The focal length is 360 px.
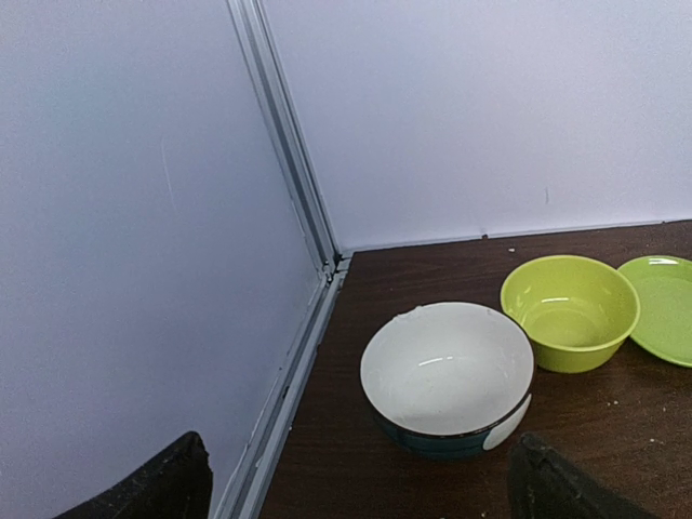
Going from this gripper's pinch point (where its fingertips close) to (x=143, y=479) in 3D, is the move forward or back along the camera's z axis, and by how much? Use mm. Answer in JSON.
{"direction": "back", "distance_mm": 30}

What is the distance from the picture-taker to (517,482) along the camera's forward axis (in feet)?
0.276

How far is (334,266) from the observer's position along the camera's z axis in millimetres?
517

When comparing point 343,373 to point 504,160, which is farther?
point 504,160

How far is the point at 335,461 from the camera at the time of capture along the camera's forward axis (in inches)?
9.50

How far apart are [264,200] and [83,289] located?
0.248m

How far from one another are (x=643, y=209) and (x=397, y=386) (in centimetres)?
42.9

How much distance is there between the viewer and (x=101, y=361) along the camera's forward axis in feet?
0.602

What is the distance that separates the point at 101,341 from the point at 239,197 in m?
0.209

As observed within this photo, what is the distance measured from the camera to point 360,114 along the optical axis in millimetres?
418

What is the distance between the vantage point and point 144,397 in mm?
212

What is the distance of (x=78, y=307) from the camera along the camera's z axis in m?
0.173

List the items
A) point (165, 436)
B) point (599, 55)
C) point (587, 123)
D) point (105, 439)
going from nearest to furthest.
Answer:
point (105, 439) < point (165, 436) < point (599, 55) < point (587, 123)

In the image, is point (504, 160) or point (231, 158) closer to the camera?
point (231, 158)

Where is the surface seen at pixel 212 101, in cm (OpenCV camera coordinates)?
(-13.9, -16.5, 31.1)

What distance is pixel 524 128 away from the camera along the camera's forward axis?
384 millimetres

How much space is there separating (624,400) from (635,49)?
39.2 cm

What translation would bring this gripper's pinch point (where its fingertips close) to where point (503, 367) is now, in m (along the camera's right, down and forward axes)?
(0.098, 0.012, 0.132)

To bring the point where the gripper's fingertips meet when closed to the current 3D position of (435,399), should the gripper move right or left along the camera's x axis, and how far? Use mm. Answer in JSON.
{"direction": "right", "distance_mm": 57}

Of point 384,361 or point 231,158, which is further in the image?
point 231,158

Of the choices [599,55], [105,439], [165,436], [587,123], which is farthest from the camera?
[587,123]

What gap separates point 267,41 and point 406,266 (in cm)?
32.3

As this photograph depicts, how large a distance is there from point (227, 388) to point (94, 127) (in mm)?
239

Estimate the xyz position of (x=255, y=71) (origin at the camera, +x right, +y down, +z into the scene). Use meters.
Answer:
(-0.119, -0.238, 0.382)

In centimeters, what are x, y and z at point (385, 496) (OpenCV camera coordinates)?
(2.0, 15.0, 20.9)

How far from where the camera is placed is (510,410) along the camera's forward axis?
0.175 m

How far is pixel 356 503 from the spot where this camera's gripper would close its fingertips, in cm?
15.4
